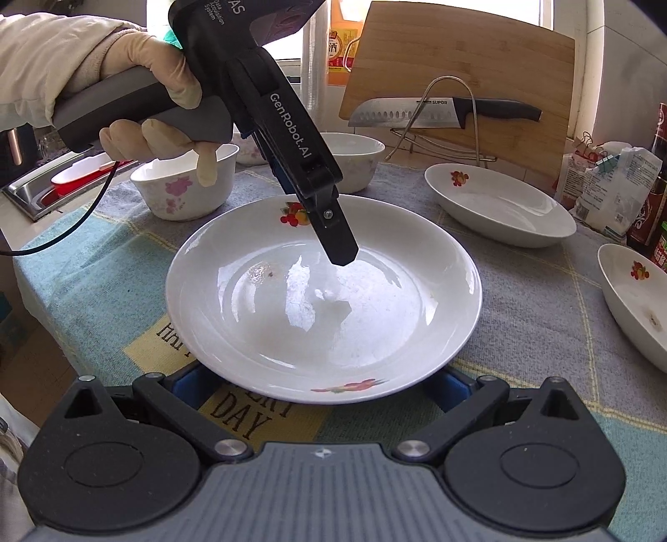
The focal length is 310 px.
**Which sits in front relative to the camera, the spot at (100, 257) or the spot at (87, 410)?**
spot at (87, 410)

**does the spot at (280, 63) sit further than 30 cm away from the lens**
Yes.

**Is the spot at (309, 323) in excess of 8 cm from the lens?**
Yes.

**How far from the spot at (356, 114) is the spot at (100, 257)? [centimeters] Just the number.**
42.1

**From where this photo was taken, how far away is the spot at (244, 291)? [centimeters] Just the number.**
19.6

